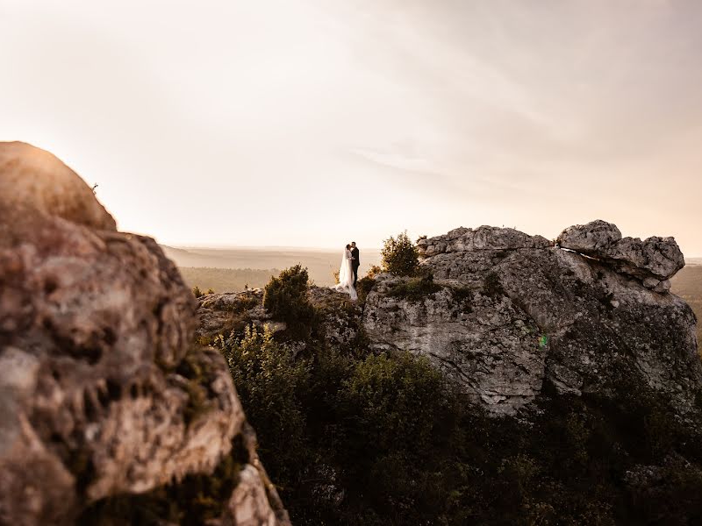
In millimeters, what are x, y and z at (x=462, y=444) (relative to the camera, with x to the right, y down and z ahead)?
(4371, 7136, 14254)

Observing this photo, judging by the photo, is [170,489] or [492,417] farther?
[492,417]

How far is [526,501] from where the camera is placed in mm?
12884

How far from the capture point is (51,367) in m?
3.18

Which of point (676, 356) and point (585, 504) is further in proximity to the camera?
point (676, 356)

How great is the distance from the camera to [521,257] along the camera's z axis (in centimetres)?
2009

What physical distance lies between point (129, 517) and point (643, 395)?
21708 mm

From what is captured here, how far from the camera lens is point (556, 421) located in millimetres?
16111

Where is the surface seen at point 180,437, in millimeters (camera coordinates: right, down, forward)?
(-1853, 1898, 3946)

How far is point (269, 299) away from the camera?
16.4 m

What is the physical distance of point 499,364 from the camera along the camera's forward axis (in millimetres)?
16912

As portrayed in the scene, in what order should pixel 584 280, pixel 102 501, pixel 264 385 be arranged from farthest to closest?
pixel 584 280, pixel 264 385, pixel 102 501

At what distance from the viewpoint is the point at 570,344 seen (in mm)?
18222

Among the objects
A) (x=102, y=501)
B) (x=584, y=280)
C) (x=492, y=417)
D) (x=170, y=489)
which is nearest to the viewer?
(x=102, y=501)

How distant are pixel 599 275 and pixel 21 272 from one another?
23880 millimetres

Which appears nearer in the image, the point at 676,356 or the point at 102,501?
the point at 102,501

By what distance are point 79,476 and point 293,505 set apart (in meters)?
9.00

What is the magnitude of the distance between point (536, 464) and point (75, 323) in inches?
672

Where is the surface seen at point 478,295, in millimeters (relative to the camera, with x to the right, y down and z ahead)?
(6380, 1662, 18103)

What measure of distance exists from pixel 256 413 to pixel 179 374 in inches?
272

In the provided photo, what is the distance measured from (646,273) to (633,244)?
183 cm

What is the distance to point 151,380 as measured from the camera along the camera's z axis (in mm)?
3828

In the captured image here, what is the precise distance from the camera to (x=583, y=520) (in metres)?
13.1
